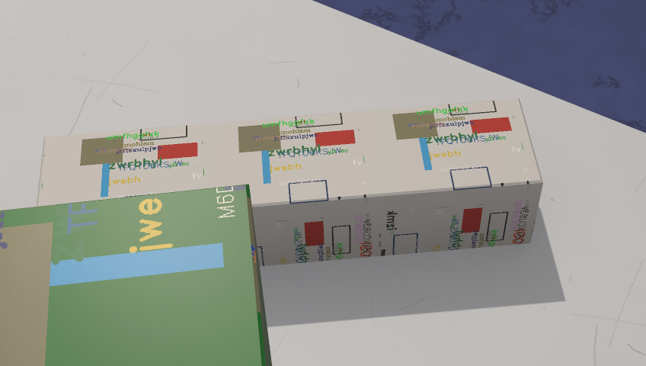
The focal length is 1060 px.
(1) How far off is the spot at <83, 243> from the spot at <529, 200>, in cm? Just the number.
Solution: 22.1
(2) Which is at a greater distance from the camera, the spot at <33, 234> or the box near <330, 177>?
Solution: box near <330, 177>
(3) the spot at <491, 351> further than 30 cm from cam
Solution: yes
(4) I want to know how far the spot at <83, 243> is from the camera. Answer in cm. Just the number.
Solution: 24.1
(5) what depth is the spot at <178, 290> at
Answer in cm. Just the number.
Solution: 23.2
